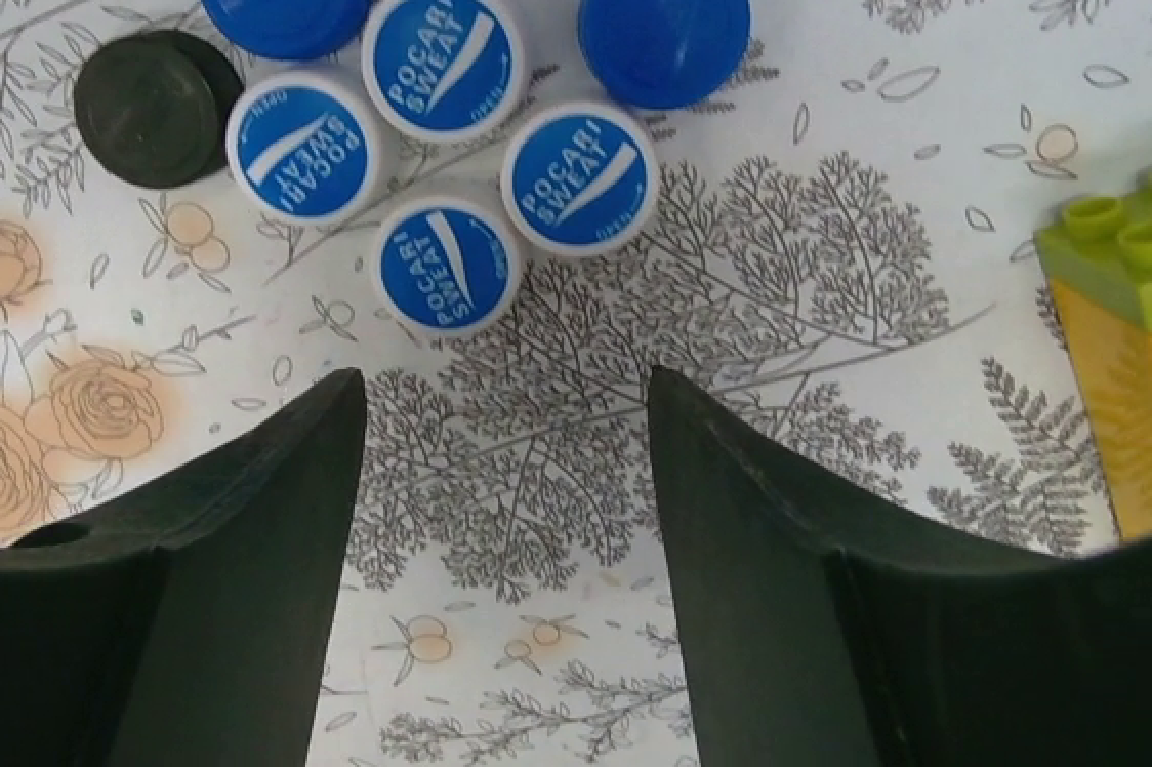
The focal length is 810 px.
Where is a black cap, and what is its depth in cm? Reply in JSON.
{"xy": [154, 95], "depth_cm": 14.9}
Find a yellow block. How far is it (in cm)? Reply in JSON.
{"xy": [1120, 361], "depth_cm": 14.8}
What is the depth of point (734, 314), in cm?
17.0
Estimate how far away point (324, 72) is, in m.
0.145
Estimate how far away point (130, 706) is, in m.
0.062
